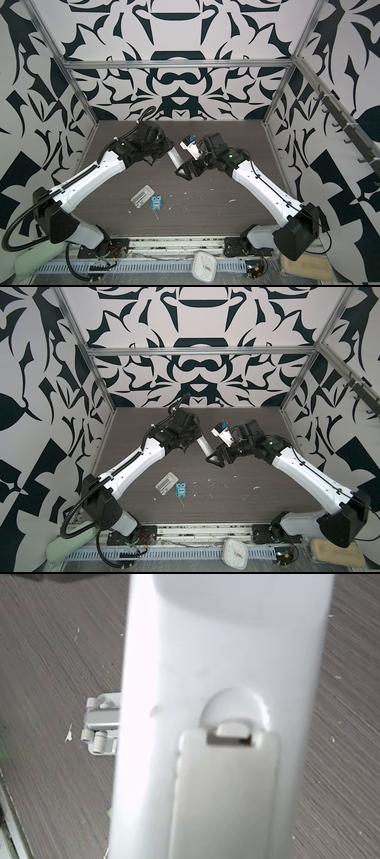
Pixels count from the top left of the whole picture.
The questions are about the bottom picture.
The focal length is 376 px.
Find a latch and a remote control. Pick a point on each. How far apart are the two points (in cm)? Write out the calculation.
Latch: pixel (229, 735), depth ≈ 8.6 cm
Remote control: pixel (218, 643), depth ≈ 8.3 cm
Difference across the image ≈ 1.9 cm
Depth difference = 8.6 − 8.3 = 0.3 cm
Straight-line distance = √(difference across the image² + depth difference²) = √(1.9² + 0.3²) = 1.9 cm
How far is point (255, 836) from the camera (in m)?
0.090
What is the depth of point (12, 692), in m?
0.499
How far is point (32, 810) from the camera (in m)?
0.427
